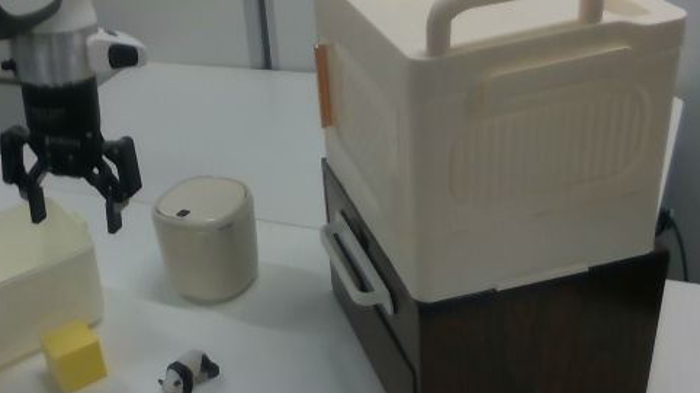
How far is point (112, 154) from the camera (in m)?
0.892
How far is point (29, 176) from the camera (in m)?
0.931
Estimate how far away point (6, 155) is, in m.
0.933
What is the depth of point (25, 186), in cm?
94.3
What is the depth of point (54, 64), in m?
0.835
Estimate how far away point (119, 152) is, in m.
0.888
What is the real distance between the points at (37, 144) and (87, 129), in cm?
6.6
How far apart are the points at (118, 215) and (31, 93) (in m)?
0.154
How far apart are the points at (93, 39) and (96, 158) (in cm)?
12.2
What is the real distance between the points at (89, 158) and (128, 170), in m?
0.042
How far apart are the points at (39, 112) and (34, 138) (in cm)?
5.3
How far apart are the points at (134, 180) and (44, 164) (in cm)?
9.5
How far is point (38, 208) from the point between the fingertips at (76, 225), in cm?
4.6
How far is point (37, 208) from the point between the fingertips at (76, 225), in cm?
4.7
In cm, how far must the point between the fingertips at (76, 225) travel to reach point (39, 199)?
4.9
